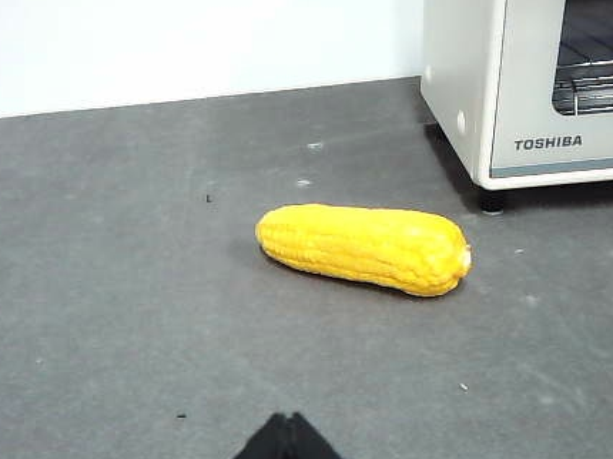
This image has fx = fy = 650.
I'd like to know the width of the elongated bumpy yellow-orange vegetable.
Approx. 4.2 cm
How much distance separates the camera from the elongated bumpy yellow-orange vegetable?
Approx. 34.3 cm
What is the longest measurement of the elongated bumpy yellow-orange vegetable?
Approx. 13.0 cm
